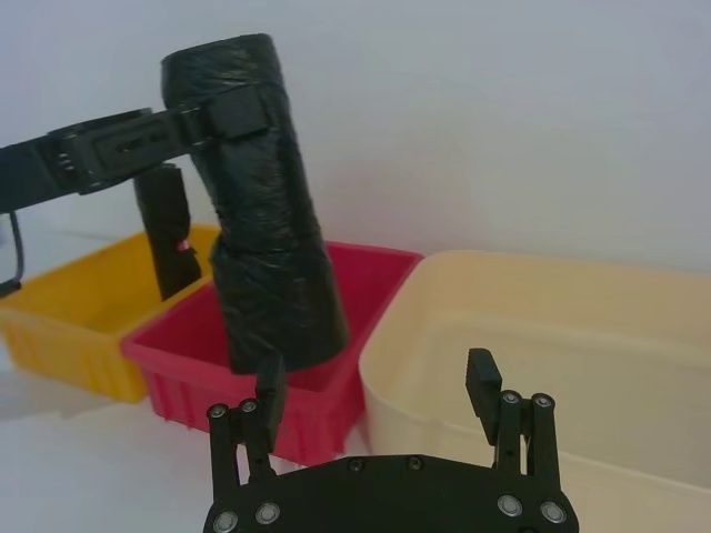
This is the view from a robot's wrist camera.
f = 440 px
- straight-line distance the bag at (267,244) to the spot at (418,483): 13.6 centimeters
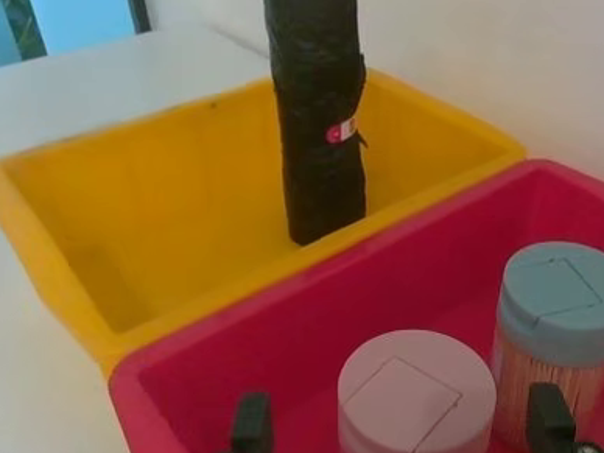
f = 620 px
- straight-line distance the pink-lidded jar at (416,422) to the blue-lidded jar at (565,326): 6.8 centimeters
